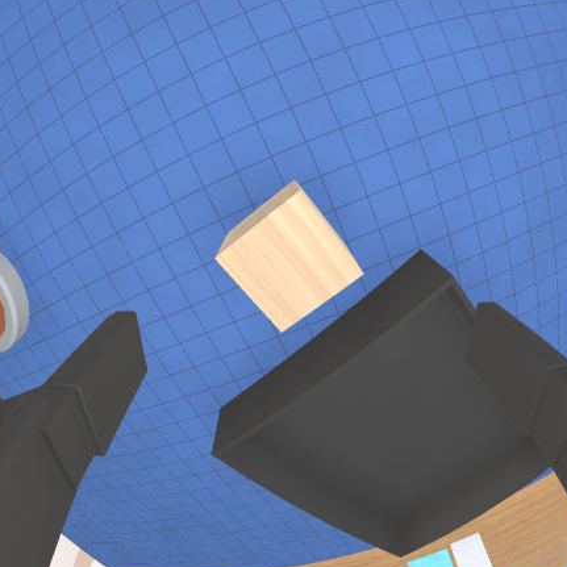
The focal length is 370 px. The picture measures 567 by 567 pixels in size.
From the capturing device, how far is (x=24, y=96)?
181 millimetres

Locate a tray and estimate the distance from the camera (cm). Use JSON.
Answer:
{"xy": [383, 420], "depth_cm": 27.6}

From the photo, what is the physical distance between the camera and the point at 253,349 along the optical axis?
0.826ft

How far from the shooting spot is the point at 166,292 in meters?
0.235

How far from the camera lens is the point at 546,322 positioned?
251mm

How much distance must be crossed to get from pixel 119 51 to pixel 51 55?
2.01 inches

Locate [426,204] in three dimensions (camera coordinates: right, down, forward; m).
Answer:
(0.090, -0.049, 0.216)

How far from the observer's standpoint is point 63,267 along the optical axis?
0.227 metres

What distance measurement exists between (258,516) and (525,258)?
346mm

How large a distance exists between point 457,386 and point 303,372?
5.40 inches

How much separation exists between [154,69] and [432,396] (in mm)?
304

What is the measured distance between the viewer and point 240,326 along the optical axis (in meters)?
0.245

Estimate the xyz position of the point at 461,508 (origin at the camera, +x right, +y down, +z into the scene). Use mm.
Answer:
(181, 228, 294)

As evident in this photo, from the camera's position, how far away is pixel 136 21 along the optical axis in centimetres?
16.9

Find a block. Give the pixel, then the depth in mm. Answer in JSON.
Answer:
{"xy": [287, 257], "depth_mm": 173}

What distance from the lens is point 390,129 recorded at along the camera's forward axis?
199 millimetres
